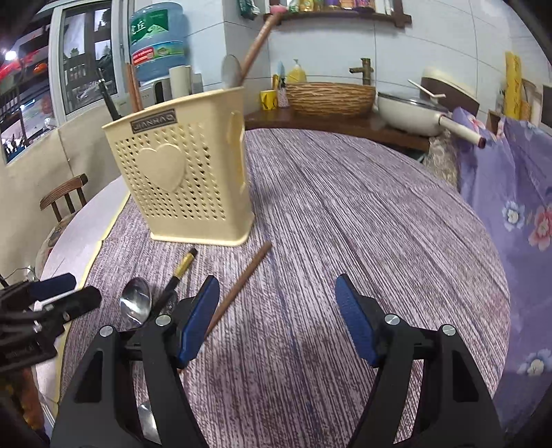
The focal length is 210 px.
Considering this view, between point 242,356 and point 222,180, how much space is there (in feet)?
0.474

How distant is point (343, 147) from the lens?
1.491ft

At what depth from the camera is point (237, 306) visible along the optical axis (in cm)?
16.8

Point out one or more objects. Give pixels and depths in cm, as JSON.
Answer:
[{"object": "brown chopstick", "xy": [238, 286], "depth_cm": 18.2}, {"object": "cream holder", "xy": [183, 179], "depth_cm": 17.9}]

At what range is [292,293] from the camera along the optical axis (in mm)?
177

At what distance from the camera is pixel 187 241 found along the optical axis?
0.232m

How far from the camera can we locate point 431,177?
1.091 feet

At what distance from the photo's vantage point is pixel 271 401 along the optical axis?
4.12 inches

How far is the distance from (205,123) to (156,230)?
0.517 ft

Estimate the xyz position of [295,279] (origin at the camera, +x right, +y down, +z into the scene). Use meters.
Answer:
(0.017, 0.052, 0.188)

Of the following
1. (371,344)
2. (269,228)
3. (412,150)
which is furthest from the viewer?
(412,150)

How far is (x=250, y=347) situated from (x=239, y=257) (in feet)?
0.313

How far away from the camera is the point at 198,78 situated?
0.767 metres

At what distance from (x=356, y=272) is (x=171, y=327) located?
0.551 feet

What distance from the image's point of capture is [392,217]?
0.812 feet

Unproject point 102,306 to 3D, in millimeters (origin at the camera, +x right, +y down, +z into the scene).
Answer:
(-189, 91, 159)

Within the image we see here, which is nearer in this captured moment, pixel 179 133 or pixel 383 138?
pixel 179 133

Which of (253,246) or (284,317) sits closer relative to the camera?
(284,317)
